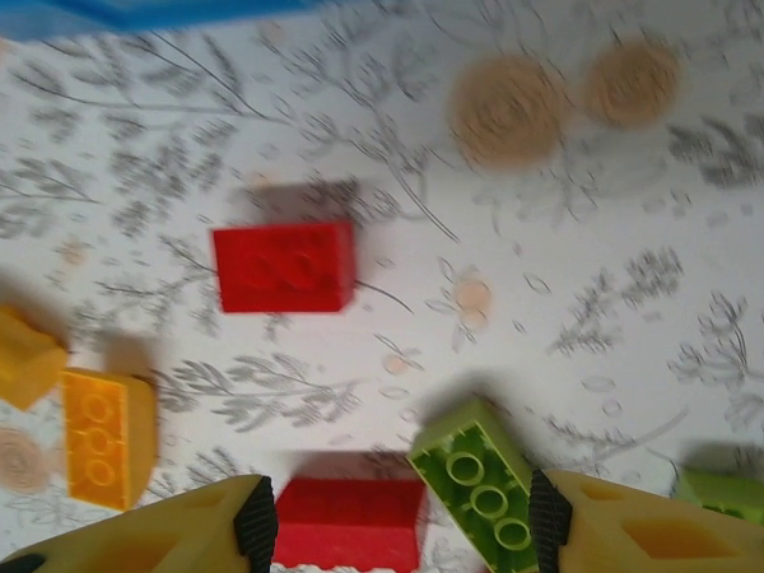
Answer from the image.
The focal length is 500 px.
Q1. Suppose the right side of the image were blacked out. Would the orange three-stud brick near (108,437) be hidden?
[a] no [b] yes
A1. [a] no

Q2. If you subtract the horizontal image position of the orange three-stud brick near (108,437) from that of the green three-stud brick near (485,490), measured from the left edge, is the result positive?
[a] yes [b] no
A2. [a] yes

Q3. If a card slides sideways across the lens and the green three-stud brick near (485,490) is still visible after the red brick near (284,268) is hidden, which side did the card come from, right or left?
[a] left [b] right
A3. [a] left

